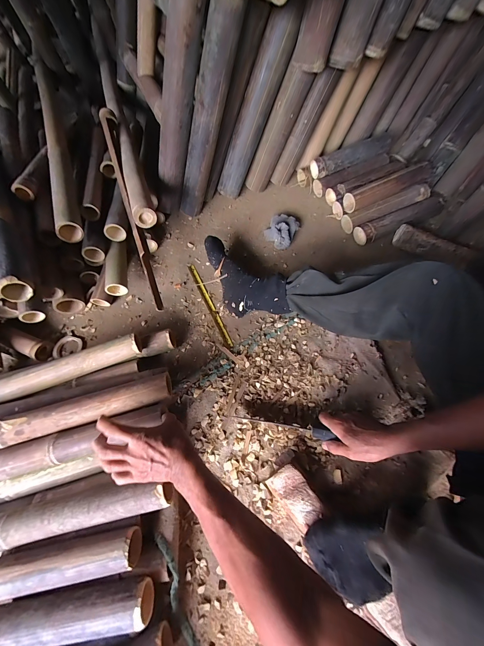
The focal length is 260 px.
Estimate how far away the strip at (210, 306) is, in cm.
73.5
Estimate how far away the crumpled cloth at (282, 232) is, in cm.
80.4
